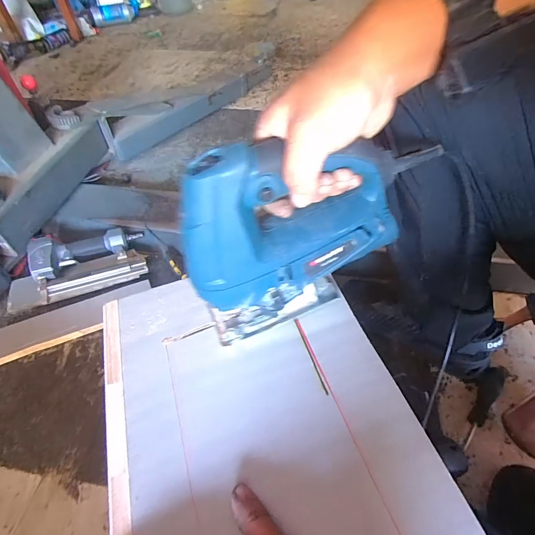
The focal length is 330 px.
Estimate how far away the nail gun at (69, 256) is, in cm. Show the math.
Endpoints: (29, 272), (145, 259)
Physical span: about 25.3 cm
Span in pixels = sqrt((145 - 29)^2 + (272 - 259)^2) = 117 px
Distance from the camera = focal length * physical span / span in pixels = 330 * 25.3 / 117 = 71.4 cm
